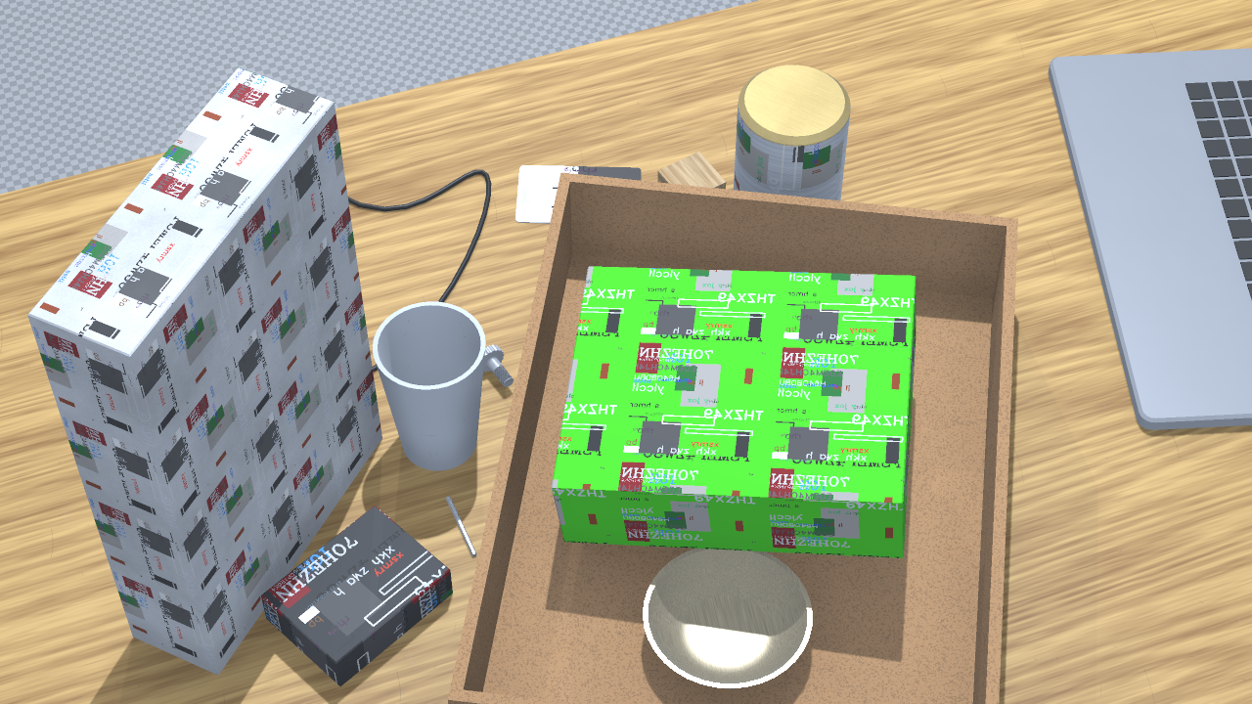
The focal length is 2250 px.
**Question:** Where along the depth axis is the bolt at x=496, y=365, counting from the camera, in meters? Digits only.
**Answer:** 1.46

**Question:** I'd like the distance from the camera to the box at x=739, y=412. (Unit: meters) Digits only.
**Answer:** 1.34

**Question:** Give the depth of the can at x=791, y=133 relative to the camera. (Unit: meters) Digits only.
**Answer:** 1.46

**Question:** What's the length of the vector from the box at x=739, y=412 to the bolt at x=496, y=365, in meters? Digits only.
**Answer:** 0.20

**Question:** Camera distance of the spot at x=812, y=476, in meters? Digits only.
**Answer:** 1.30

